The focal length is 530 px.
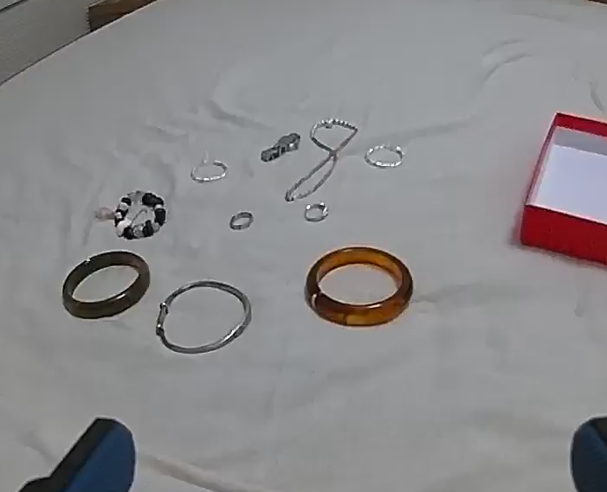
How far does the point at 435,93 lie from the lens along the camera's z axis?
657 mm

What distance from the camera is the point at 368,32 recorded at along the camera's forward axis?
89.9 cm

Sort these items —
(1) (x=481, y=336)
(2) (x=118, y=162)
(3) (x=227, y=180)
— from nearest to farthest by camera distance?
(1) (x=481, y=336) < (3) (x=227, y=180) < (2) (x=118, y=162)

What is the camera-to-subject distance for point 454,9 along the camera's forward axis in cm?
103.0

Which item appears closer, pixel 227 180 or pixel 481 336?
pixel 481 336

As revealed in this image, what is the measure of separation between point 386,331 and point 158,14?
115.9 centimetres

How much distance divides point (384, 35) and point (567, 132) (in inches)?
18.44

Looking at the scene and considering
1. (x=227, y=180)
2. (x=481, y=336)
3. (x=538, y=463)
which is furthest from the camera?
(x=227, y=180)

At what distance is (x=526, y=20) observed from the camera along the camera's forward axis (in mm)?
978

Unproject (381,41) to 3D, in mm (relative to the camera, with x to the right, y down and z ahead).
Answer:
(126, -347, 849)

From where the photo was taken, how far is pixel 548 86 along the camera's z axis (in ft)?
2.23

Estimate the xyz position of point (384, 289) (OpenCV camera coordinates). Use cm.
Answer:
(5.8, 3.1, 37.9)

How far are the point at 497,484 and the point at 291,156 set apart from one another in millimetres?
383

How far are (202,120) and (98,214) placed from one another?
0.20 metres

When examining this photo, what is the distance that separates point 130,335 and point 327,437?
163 mm

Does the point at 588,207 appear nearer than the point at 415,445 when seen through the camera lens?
No

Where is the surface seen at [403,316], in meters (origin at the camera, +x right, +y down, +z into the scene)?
(0.068, 0.048, 0.356)

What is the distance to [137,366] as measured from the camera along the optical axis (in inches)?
13.41

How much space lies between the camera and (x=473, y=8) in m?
1.05

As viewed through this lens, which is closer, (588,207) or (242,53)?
(588,207)

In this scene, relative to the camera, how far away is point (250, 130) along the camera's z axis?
601 millimetres

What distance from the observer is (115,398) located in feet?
1.05

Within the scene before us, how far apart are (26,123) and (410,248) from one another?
0.63 m
